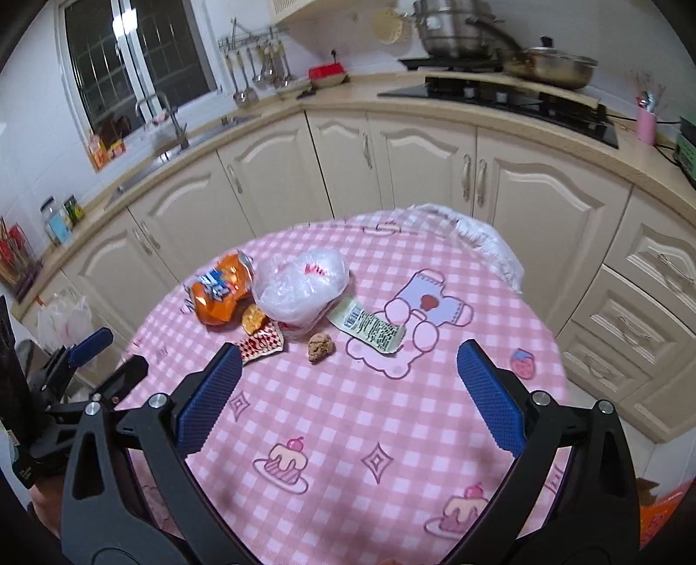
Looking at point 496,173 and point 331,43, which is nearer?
point 496,173

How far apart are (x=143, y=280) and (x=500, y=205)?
4.442 feet

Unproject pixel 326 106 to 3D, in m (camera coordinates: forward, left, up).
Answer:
(0.921, 0.093, 0.638)

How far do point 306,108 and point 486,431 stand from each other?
1242 millimetres

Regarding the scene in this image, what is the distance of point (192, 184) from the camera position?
0.907 metres

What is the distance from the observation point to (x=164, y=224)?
2.937ft

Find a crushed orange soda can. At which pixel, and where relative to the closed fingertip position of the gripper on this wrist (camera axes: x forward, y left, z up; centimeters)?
(220, 291), offset (18.9, 16.8, 0.6)

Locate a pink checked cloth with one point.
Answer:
[392, 417]

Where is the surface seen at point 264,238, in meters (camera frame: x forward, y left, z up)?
(0.425, 0.141, 0.048)

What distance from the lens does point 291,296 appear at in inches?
10.12

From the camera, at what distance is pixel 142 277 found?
908mm

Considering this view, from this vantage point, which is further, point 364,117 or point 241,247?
point 364,117

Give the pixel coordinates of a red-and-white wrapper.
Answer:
(261,346)

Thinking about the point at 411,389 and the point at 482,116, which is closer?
the point at 411,389

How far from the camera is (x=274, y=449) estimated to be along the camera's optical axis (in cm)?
19.2

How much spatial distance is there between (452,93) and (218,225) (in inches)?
41.06

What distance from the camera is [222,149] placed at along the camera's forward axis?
3.031 ft

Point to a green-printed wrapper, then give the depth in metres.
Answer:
(370, 328), 0.264 metres

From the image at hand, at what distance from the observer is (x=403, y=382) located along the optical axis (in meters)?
0.220

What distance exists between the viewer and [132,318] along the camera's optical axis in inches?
36.99

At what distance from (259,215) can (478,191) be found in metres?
0.927

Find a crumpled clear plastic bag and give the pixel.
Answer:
(302, 287)
